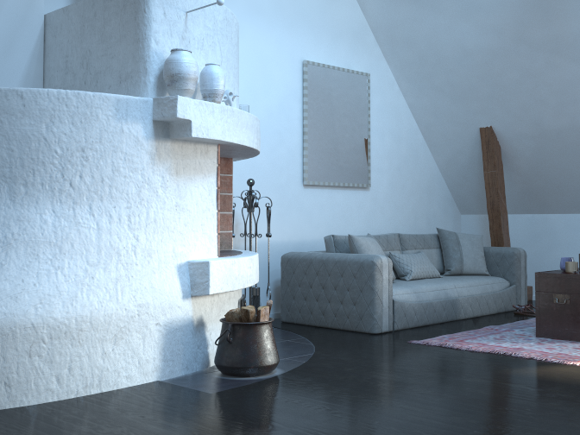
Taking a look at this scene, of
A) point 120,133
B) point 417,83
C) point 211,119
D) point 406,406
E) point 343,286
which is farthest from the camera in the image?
point 417,83

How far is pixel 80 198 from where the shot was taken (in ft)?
13.6

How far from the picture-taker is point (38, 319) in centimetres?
380

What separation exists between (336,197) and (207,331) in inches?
124

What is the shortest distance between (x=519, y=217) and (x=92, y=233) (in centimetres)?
574

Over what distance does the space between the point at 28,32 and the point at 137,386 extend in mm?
2543

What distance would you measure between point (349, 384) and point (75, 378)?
4.69 feet

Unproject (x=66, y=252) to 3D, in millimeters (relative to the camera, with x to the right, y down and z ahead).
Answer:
(-1163, 180, 4019)

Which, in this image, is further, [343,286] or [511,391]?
[343,286]

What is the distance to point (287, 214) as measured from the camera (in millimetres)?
7105

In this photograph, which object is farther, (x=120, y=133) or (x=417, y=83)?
(x=417, y=83)

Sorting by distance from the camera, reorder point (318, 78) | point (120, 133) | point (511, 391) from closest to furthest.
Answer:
point (511, 391) → point (120, 133) → point (318, 78)

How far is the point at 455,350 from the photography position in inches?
206

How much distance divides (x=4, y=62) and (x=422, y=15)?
4123mm

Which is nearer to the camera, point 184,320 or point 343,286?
point 184,320

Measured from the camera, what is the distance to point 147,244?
4.33 metres

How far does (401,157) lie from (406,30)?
4.56 ft

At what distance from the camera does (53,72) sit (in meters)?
5.14

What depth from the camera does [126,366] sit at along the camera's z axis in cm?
416

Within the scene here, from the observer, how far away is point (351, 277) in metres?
6.12

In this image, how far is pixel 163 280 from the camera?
439 centimetres

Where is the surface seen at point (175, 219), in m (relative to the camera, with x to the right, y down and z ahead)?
(-0.67, 0.01, 4.51)

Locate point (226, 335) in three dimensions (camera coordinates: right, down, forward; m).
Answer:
(-0.36, 0.67, 4.41)
